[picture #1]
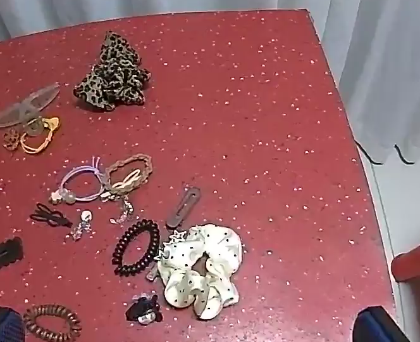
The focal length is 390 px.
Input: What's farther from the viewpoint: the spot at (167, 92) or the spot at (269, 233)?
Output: The spot at (167, 92) lies farther out.
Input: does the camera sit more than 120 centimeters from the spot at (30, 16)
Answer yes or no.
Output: No
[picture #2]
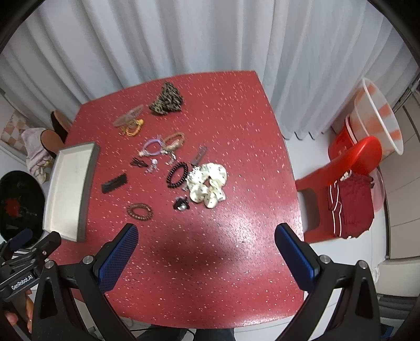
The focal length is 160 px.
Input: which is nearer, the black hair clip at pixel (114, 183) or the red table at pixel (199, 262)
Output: It's the red table.
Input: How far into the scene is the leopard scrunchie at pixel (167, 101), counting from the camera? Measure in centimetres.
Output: It's 39.5 centimeters away.
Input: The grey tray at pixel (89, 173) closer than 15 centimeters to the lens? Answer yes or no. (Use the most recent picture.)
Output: No
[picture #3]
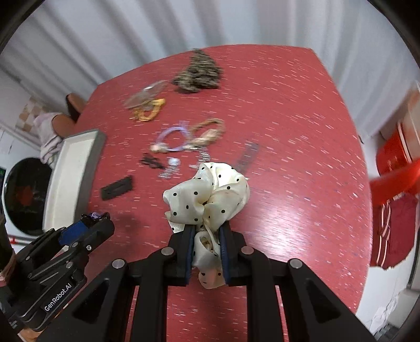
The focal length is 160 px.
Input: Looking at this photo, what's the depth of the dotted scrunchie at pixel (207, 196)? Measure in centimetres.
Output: Roughly 10.5 centimeters.
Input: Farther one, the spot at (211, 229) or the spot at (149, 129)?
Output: the spot at (149, 129)
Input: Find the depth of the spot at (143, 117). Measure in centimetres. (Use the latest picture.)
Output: The spot at (143, 117) sits about 29.1 centimeters away.
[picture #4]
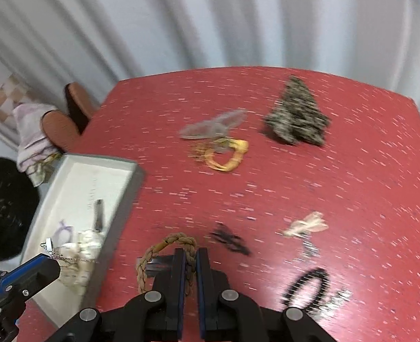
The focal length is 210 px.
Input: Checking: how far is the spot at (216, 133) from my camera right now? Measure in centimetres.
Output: Estimated at 29.0 centimeters.
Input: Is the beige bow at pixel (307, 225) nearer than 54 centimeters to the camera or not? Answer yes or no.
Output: Yes
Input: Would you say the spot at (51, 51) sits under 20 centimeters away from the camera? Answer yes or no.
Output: No
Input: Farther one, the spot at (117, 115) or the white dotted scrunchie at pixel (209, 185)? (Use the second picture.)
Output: I think the spot at (117, 115).
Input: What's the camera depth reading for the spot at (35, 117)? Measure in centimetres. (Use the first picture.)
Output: I'd say 45.9 centimeters.
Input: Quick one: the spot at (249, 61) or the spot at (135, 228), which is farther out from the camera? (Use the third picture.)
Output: The spot at (249, 61) is further.
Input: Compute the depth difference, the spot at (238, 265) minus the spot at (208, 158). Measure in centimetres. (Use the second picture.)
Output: My estimate is -8.1 centimeters.
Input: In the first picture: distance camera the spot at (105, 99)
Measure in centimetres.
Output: Its depth is about 47.9 centimeters.
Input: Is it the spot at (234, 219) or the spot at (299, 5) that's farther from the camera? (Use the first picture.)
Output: I think the spot at (299, 5).
